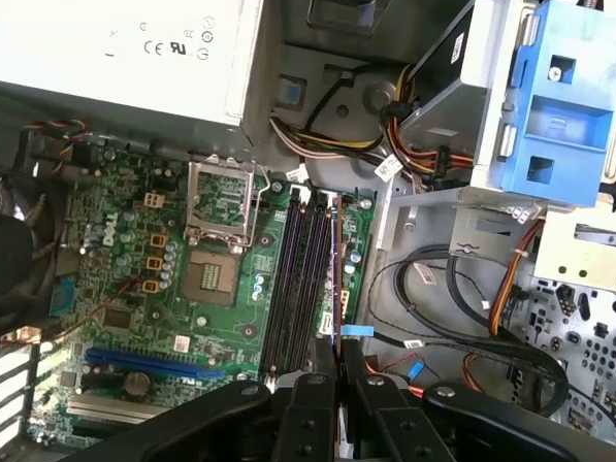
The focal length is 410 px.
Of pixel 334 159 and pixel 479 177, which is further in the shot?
pixel 334 159

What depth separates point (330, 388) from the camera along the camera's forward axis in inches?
4.45

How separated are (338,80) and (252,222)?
0.133 metres

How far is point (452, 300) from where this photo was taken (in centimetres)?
34.7

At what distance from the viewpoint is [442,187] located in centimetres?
30.3

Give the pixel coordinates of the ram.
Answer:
[336, 268]

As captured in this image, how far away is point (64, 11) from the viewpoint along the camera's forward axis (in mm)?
175

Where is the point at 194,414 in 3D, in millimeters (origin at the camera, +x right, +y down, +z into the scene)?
(-27, 44, 96)

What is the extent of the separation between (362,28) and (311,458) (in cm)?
17.3

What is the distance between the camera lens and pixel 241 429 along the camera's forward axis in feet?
0.329

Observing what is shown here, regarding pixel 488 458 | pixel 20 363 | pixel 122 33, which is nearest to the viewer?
pixel 488 458

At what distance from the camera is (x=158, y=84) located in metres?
0.178

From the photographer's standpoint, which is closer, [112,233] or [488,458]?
[488,458]

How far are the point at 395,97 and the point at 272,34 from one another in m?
0.105

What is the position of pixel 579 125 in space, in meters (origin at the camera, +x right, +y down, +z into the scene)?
(0.120, -0.047, 0.180)

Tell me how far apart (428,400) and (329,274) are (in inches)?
8.40

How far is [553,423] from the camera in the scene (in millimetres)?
91

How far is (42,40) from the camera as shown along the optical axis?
6.90 inches
